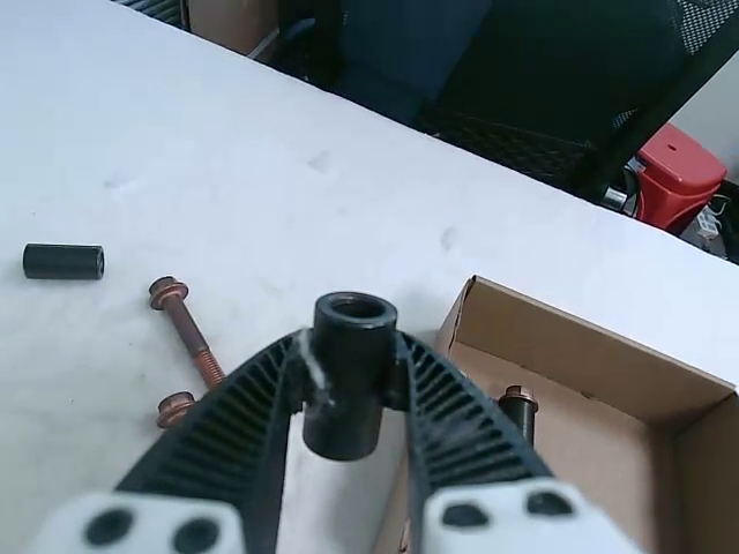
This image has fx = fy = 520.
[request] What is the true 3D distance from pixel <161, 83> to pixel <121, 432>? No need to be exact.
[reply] 34 cm
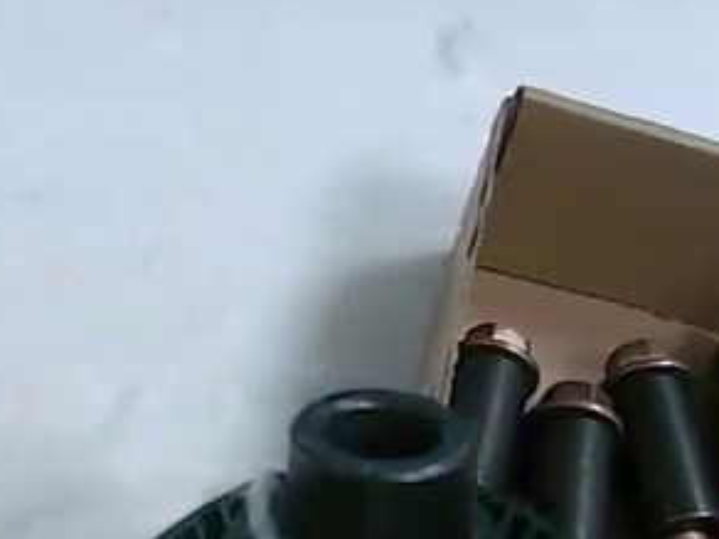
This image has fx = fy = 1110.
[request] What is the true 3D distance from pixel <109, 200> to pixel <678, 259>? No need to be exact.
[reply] 14 cm
